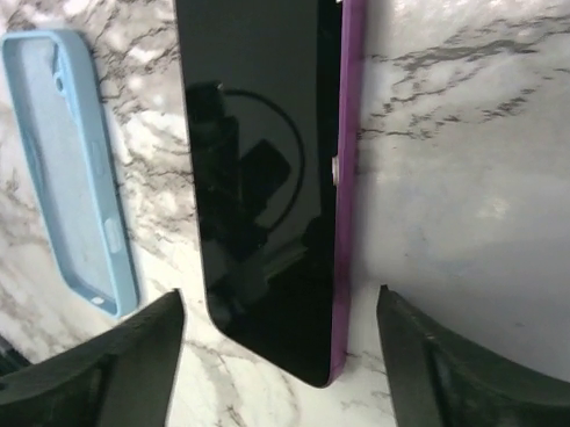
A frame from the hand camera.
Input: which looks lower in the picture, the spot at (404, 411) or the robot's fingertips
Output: The spot at (404, 411).
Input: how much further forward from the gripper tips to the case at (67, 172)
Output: About 4.4 in.
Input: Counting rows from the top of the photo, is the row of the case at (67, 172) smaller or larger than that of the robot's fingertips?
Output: Smaller.
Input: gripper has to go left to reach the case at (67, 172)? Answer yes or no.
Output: Yes.
